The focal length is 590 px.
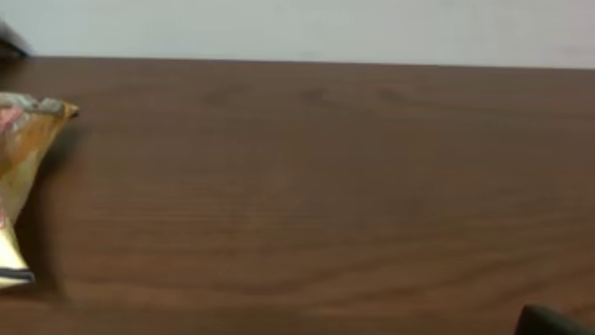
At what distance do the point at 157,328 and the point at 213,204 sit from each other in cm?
11.3

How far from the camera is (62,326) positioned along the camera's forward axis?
11.54 inches

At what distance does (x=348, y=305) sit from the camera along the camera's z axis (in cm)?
33.3

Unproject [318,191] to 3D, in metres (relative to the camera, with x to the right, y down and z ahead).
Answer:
(0.013, 0.017, 0.422)

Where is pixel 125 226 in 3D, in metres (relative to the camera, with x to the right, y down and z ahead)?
(-0.111, 0.038, 0.367)

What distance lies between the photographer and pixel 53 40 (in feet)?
1.885

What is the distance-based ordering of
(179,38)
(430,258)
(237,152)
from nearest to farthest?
1. (430,258)
2. (237,152)
3. (179,38)

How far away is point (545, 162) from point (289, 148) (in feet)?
0.650

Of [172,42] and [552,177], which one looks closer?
[552,177]

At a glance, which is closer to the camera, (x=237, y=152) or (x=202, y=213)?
(x=202, y=213)

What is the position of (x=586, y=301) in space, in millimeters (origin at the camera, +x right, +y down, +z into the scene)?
(160, 75, 359)

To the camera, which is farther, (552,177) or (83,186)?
(552,177)

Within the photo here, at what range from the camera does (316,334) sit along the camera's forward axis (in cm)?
31.3

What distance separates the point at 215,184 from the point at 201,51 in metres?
0.234

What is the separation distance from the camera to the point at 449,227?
404 mm

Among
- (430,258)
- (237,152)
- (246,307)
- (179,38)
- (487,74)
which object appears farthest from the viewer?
(487,74)

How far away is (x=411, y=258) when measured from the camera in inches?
14.68

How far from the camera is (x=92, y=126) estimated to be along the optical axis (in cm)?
46.7

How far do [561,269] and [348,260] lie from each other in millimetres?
128

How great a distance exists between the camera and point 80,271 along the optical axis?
1.075 ft

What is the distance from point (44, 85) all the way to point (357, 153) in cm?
29.6

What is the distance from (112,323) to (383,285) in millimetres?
154

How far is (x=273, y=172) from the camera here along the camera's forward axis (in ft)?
1.439
